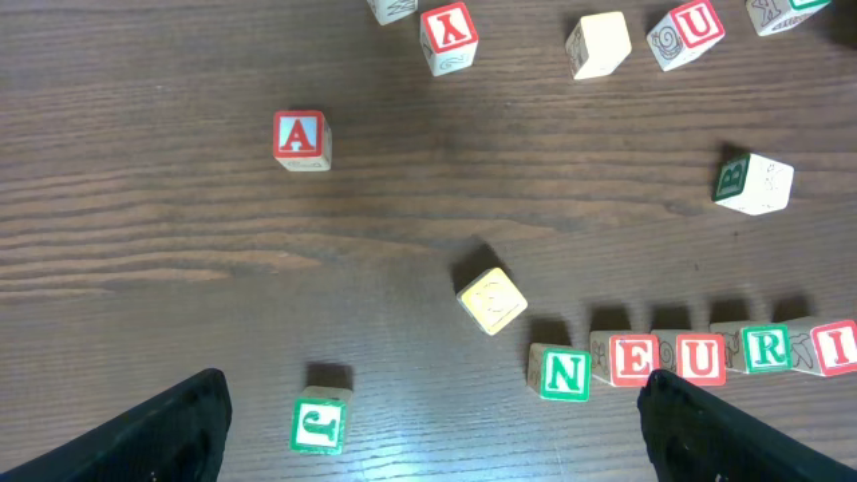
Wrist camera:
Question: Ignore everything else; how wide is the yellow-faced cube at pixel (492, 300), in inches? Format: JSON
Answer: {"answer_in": 1.3}

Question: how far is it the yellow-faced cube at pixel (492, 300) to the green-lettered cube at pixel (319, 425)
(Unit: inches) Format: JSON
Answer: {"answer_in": 4.8}

